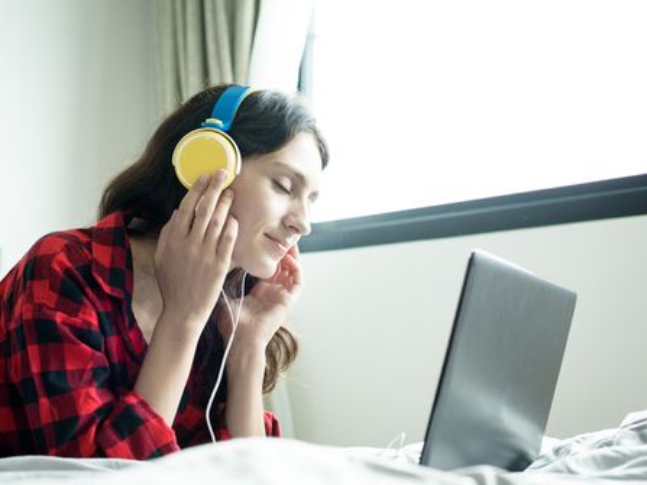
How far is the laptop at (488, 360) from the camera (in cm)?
94.3
